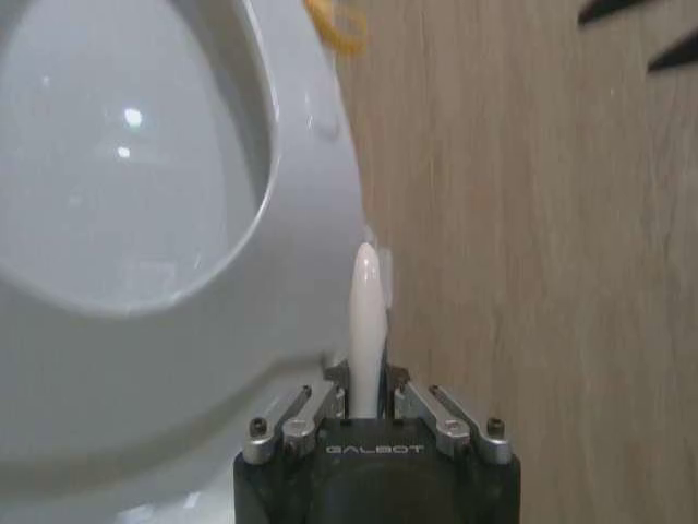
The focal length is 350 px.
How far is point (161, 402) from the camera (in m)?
0.210
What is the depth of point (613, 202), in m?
0.452
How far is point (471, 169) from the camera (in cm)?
61.5
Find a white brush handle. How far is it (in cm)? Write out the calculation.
Pixel: (366, 305)
Edge pixels: (351, 330), (386, 331)
Size in the image = sqrt((386 - 351)^2 + (331 - 330)^2) = 35 px
Real size: about 1.9 cm
Distance from the camera = focal length * real size / size in the image = 350 * 1.9 / 35 = 19.0 cm
